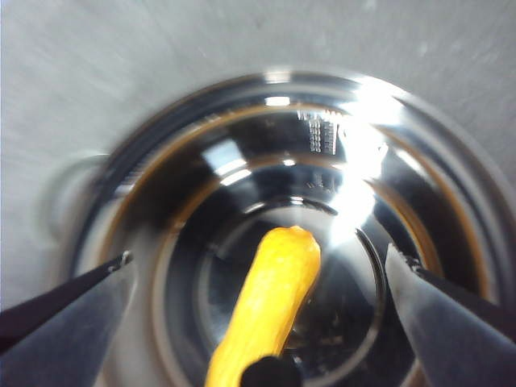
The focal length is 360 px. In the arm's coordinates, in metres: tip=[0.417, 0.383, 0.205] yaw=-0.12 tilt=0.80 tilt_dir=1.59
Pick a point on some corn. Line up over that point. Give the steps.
Corn: pixel (270, 302)
Going straight down, the gripper lands at: (282, 295)
Error right in the image ≈ -0.007 m
Error up in the image ≈ -0.004 m
Image right, in the arm's axes = (cos(yaw), sin(yaw)) = (cos(-0.12), sin(-0.12)) = (0.993, -0.120)
Image up, in the arm's axes = (-sin(yaw), cos(yaw)) = (0.120, 0.993)
Move = error right * image right + error up * image up = -0.007 * (0.993, -0.120) + (-0.004) * (0.120, 0.993) = (-0.007, -0.003) m
Goal = tip + move = (0.417, 0.383) + (-0.007, -0.003) = (0.410, 0.380) m
Length of the move = sqrt((-0.007)^2 + (-0.003)^2) = 0.008 m
Lined up before the move (within 0.02 m)? 0.008 < 0.02, so yes
